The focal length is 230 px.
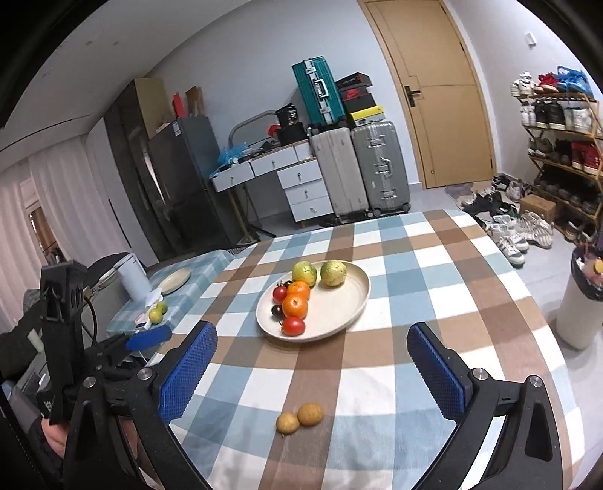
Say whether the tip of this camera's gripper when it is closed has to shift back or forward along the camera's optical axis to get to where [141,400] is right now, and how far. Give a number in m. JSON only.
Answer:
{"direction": "back", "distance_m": 0.079}

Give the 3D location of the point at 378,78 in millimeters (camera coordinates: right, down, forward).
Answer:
(629, -1723, 1619)

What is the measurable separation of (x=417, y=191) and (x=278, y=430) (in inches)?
94.77

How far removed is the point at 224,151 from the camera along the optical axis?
1967mm

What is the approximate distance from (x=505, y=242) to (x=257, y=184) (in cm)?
229.8

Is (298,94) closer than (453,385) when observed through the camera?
No

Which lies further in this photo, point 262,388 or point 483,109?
point 483,109

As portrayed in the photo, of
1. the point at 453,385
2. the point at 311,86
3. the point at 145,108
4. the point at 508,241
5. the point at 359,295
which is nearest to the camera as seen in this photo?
the point at 453,385

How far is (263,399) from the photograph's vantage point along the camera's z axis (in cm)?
25.6

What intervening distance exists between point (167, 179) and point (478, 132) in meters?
3.288

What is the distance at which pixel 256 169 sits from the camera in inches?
71.30

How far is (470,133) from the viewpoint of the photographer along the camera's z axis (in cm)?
168.1

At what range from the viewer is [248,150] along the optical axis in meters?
2.016

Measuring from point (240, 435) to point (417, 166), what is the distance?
7.998ft

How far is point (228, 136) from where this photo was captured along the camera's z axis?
2.133 meters

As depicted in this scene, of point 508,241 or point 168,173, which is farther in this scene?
point 168,173

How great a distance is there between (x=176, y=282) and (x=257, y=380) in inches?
32.70

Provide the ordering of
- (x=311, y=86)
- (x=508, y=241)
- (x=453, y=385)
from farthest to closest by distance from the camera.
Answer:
(x=311, y=86) > (x=508, y=241) > (x=453, y=385)

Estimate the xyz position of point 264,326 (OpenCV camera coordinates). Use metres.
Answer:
(-0.076, 0.103, 0.350)

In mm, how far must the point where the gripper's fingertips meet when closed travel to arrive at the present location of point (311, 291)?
302

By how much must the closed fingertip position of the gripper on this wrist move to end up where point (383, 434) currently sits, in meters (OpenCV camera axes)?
(0.071, 0.138, 0.048)

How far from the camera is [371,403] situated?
214 millimetres

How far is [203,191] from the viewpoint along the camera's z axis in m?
1.959

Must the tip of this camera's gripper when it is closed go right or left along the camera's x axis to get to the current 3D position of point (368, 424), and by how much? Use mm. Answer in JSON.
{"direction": "right", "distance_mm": 57}

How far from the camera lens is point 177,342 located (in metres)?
0.414

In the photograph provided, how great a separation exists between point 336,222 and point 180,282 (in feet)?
4.514

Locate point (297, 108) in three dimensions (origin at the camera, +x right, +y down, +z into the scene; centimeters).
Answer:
(-13.5, -138.0, 176.7)
